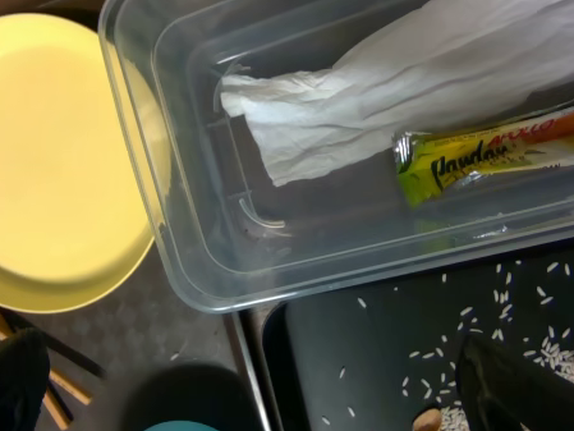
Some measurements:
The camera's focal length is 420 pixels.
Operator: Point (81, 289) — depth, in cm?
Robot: Maybe 26.1 centimetres.
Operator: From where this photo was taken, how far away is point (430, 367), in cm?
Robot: The camera is 26.0 centimetres from point (430, 367).
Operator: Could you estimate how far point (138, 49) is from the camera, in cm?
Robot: Point (138, 49) sits about 16.6 centimetres away.
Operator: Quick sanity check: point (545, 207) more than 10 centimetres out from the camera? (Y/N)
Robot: Y
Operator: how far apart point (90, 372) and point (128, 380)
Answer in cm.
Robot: I'd say 2.8 centimetres.
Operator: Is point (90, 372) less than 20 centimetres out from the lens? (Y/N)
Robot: N
